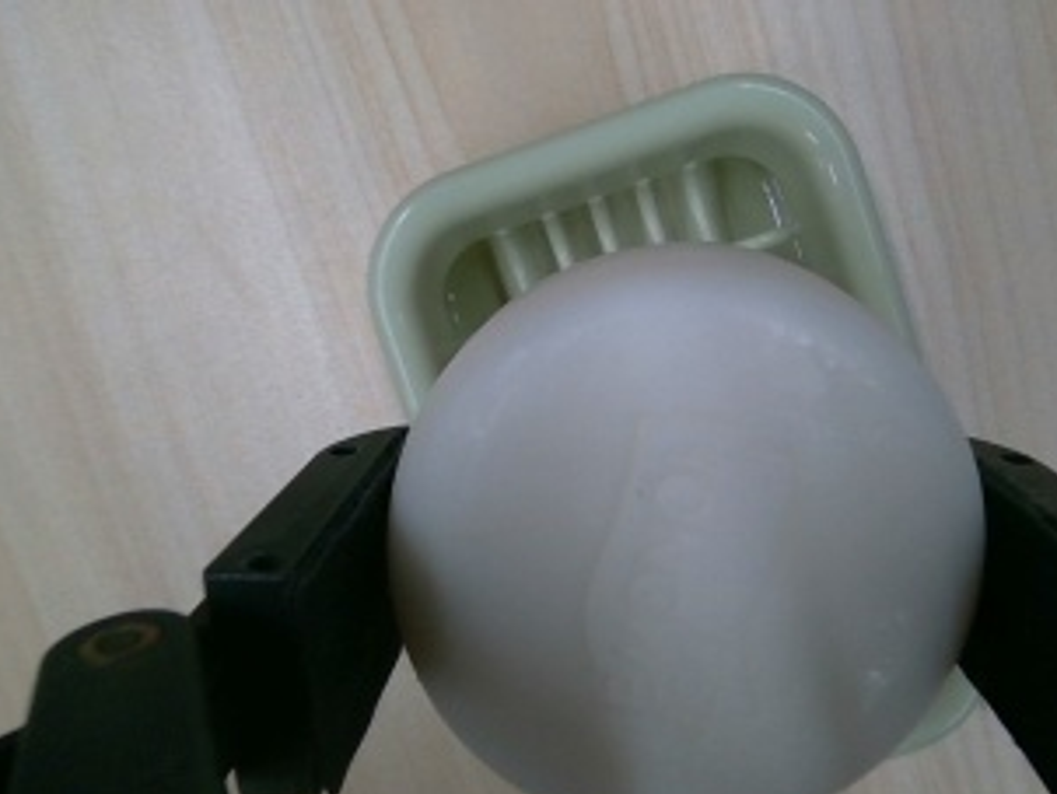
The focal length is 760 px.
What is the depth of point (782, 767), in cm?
7.5
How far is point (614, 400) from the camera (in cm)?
6.9
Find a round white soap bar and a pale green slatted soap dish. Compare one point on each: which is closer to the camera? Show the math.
Round white soap bar: at (687, 508), depth ~ 7.0 cm
Pale green slatted soap dish: at (680, 176), depth ~ 14.0 cm
Compare the depths: 7.0 < 14.0
Closer to the camera: round white soap bar
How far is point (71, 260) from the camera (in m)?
0.16
